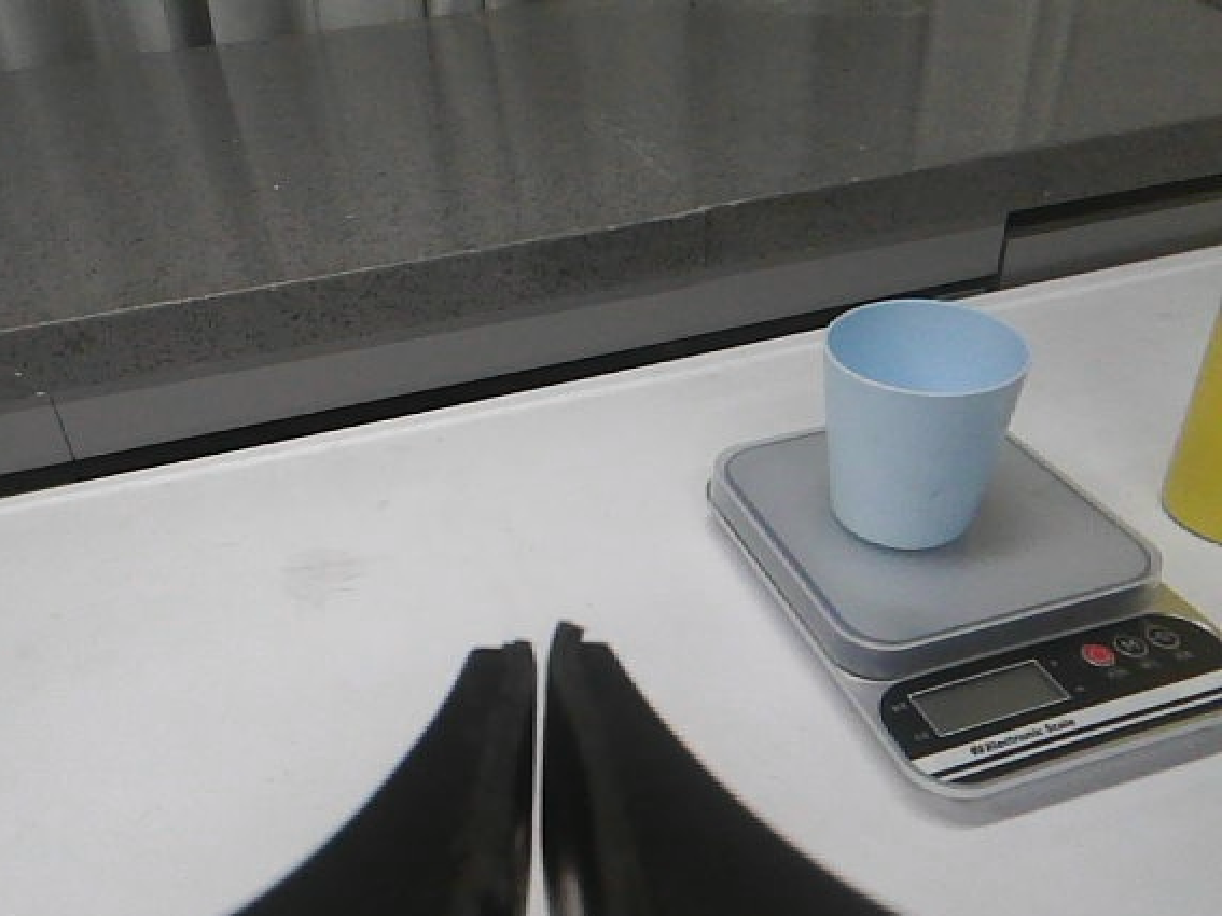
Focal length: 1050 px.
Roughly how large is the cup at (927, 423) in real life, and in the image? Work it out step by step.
Real span ≈ 10.0 cm
Edge pixels: (927, 300), (927, 546)
Apparent span = 546 − 300 = 246 px
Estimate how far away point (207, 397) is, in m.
0.59
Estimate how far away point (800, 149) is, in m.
0.68
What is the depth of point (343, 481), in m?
0.57
